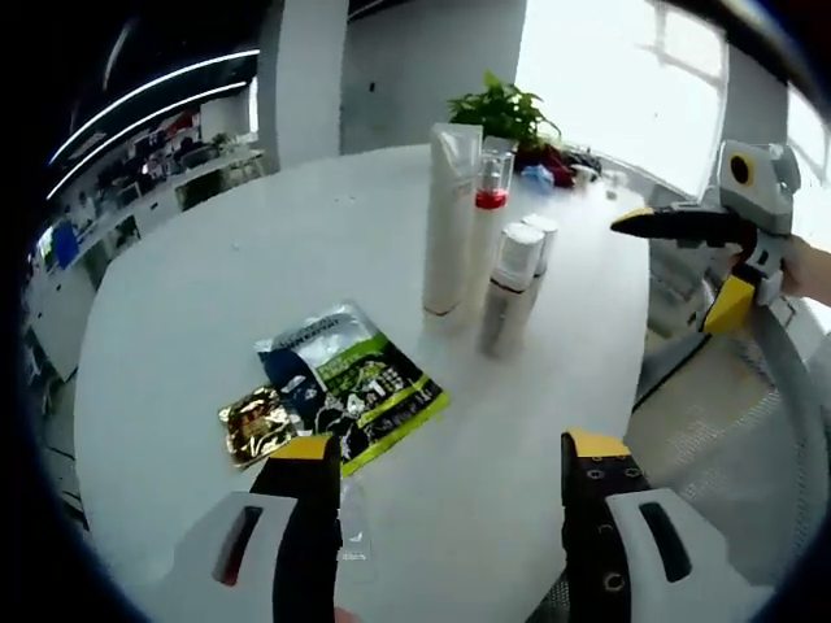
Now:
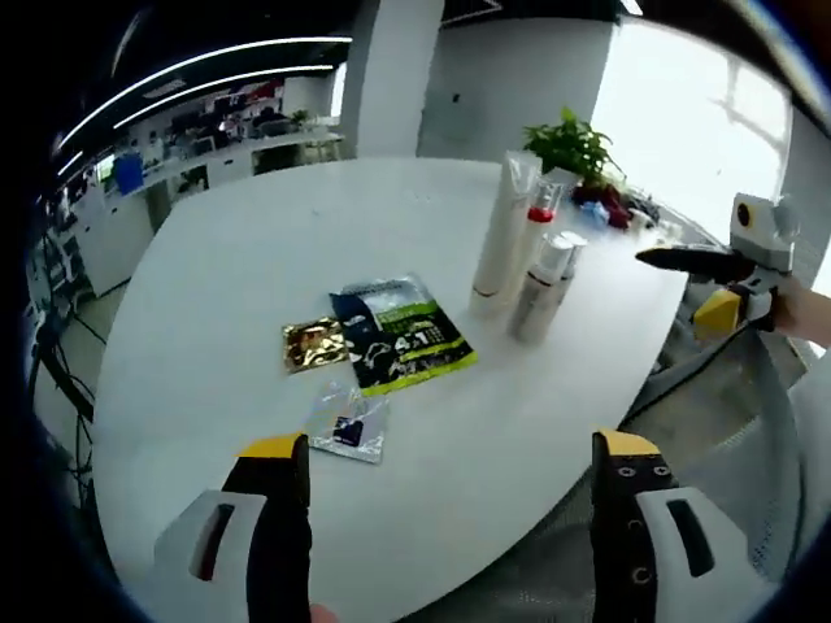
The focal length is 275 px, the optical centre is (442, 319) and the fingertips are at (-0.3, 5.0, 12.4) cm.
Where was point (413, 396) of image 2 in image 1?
[386, 470]
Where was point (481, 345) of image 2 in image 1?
[449, 378]
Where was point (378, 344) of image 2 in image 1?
[327, 410]
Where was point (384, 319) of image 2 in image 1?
[326, 374]
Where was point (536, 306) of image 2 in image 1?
[508, 320]
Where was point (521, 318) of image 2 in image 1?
[492, 336]
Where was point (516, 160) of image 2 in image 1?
[449, 134]
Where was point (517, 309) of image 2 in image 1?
[485, 324]
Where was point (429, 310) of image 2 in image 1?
[377, 347]
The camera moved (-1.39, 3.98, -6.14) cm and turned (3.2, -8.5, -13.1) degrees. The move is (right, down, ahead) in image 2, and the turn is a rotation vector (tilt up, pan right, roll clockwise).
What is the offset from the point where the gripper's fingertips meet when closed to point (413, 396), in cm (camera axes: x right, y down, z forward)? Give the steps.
Match in image 1: (386, 470)
Lens distortion: too large to triangulate
Depth: about 23.3 cm
Right of the camera: about -2.5 cm
Down from the camera: about 6.7 cm
From the fingertips = (right, down, depth) - fingertips = (-2.5, 6.7, 23.3) - (-0.3, 5.0, 12.4) = (-2.2, 1.7, 10.9) cm
Between the fingers? no
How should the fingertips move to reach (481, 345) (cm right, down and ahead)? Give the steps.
Match in image 1: (449, 378)
Lens distortion: small
Without the rotation = (449, 378) rotated by (-3.2, 8.5, 13.1) degrees = (475, 400)
Shift in y = 400 - 345 = 55 px
Pixels from centre = 400 - 319 = 81 px
Depth = (focal length * move down - pixels from centre * move ahead) / shift = (275 * 3.98 - 81 * (-6.14)) / 55 = (1094.5 - (-497.34)) / 55 = 1591.84 / 55 = 28.9 cm
Right of the camera = (x - centre x) * depth / focal length = (481 - 442) * 28.9 / 275 = 4.1 cm
Down from the camera = (y - centre y) * depth / focal length = (345 - 319) * 28.9 / 275 = 2.7 cm
From the fingertips = (right, down, depth) - fingertips = (4.1, 2.7, 28.9) - (-0.3, 5.0, 12.4) = (4.4, -2.3, 16.5) cm
Between the fingers? no
